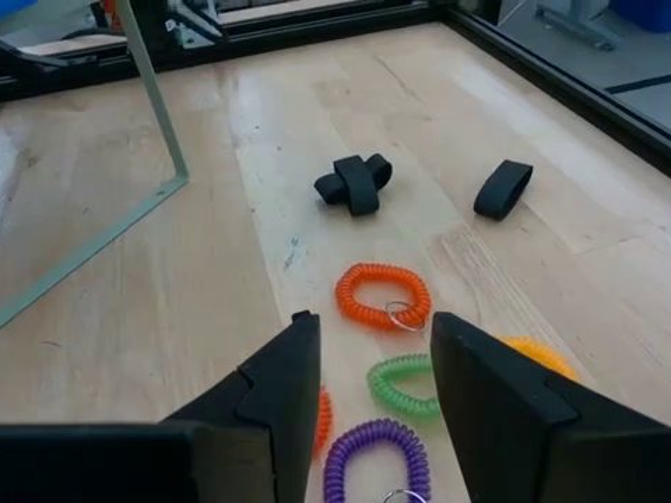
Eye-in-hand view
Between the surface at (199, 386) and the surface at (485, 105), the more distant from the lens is the surface at (485, 105).
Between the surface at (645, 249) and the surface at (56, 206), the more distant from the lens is the surface at (56, 206).
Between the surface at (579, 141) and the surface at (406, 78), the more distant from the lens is the surface at (406, 78).
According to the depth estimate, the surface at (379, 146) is 39 centimetres from the camera.
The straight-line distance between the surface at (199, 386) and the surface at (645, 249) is 28 centimetres.
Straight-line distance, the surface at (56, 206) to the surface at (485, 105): 39 centimetres.
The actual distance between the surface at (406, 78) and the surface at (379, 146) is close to 13 centimetres.
